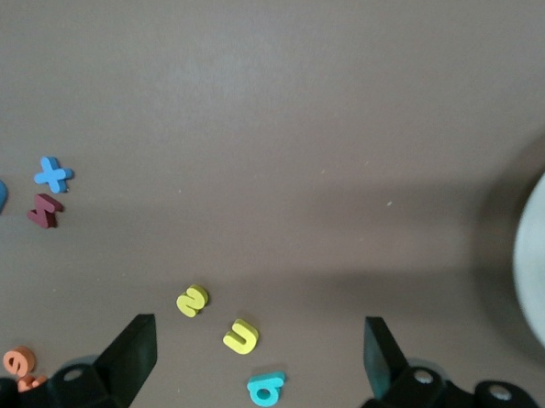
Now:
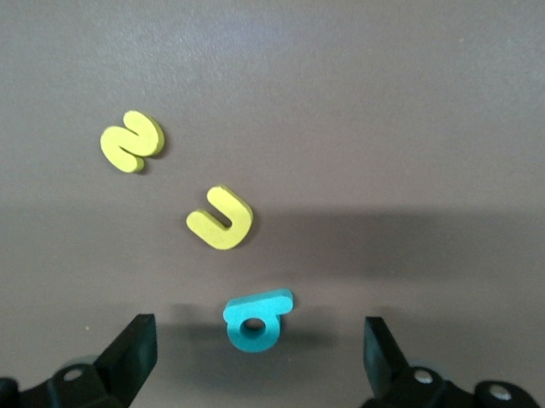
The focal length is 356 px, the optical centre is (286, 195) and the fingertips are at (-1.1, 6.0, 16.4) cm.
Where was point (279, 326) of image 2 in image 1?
[277, 393]
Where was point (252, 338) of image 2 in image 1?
[264, 399]
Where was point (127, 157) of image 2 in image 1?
[190, 310]
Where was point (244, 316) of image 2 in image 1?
[258, 387]
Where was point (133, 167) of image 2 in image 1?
[193, 314]
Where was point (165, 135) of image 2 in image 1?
[208, 294]
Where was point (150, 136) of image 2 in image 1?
[200, 299]
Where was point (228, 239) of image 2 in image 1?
[246, 349]
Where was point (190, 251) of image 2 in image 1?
[225, 356]
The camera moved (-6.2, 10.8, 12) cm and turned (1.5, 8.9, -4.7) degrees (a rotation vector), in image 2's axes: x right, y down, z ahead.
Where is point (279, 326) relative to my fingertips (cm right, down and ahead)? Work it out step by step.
Match in image 1: (277, 393)
Lens distortion: small
With the camera's turn undone = (277, 393) rotated by (-1.5, -8.9, 4.7) degrees = (203, 406)
Parallax in y = 406 − 326 = 80 px
Pixels from centre = 406 − 195 = 211 px
Depth = (focal length × move down − pixels from centre × move ahead) / parallax = (356 × 10.8 − 211 × 12) / 80 = (3844.8 − 2532) / 80 = 1312.8 / 80 = 16.4 cm
Right of the camera = (x − centre x) × depth / focal length = (279 − 286) × 16.4 / 356 = -0.3 cm
Down from the camera = (y − centre y) × depth / focal length = (326 − 195) × 16.4 / 356 = 6.0 cm
Offset = (right, down, depth) − fingertips = (-0.3, 6.0, 16.4) − (-1.1, 6.0, 16.4) = (0.8, 0.0, 0.0) cm
Would the fingertips close on that exact spot? yes
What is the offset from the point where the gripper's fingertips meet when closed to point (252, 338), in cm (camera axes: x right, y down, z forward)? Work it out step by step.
Match in image 1: (264, 399)
Lens distortion: small
With the camera's turn undone = (264, 399) rotated by (-1.5, -8.9, 4.7) degrees = (189, 412)
Parallax in y = 412 − 338 = 74 px
Pixels from centre = 412 − 195 = 217 px
Depth = (focal length × move down − pixels from centre × move ahead) / parallax = (356 × 10.8 − 217 × 12) / 74 = (3844.8 − 2604) / 74 = 1240.8 / 74 = 16.8 cm
Right of the camera = (x − centre x) × depth / focal length = (252 − 286) × 16.8 / 356 = -1.6 cm
Down from the camera = (y − centre y) × depth / focal length = (338 − 195) × 16.8 / 356 = 6.7 cm
Offset = (right, down, depth) − fingertips = (-1.6, 6.7, 16.8) − (-1.1, 6.0, 16.4) = (-0.5, 0.7, 0.4) cm
Would the fingertips close on that exact spot? yes
